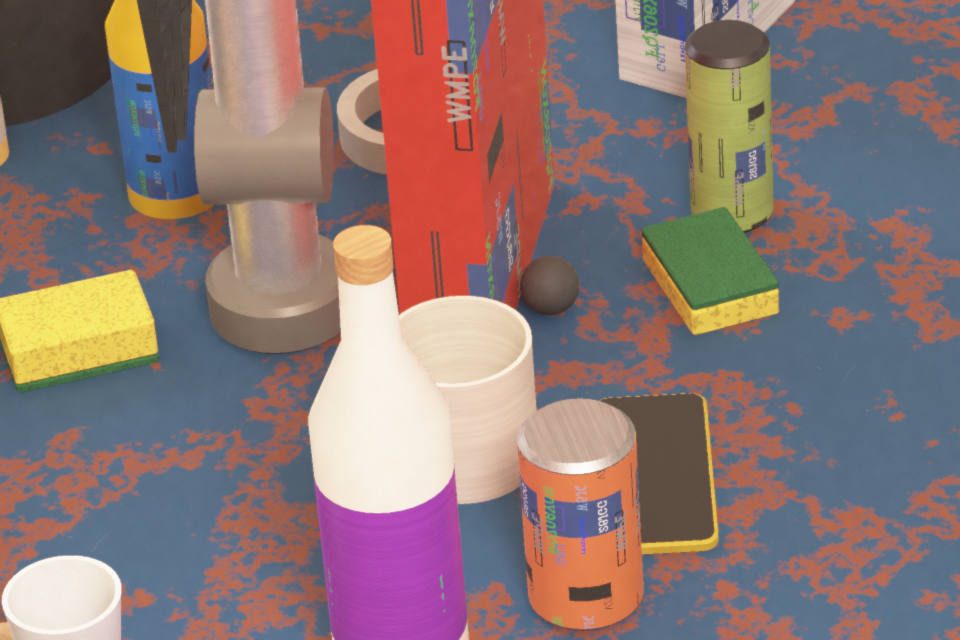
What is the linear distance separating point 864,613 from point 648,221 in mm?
407

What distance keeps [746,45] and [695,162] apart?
9.0cm

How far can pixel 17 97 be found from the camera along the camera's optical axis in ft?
9.207

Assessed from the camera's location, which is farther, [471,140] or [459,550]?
[471,140]

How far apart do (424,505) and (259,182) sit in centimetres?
35.9

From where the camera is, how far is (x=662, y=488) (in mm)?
2455

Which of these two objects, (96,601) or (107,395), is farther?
(107,395)

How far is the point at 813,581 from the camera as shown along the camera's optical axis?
2393mm

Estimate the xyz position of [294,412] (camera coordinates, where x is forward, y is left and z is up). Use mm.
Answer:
(2548, 113, -56)

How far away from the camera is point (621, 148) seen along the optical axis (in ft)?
9.031

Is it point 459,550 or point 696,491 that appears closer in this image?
point 459,550

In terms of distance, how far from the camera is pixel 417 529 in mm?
2242

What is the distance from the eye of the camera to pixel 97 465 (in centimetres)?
251.9

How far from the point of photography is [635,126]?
2772 mm

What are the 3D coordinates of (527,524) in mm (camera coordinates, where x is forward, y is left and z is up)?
(2343, -27, -115)

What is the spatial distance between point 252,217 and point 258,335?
7.8 cm

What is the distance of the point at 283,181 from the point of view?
252.6cm
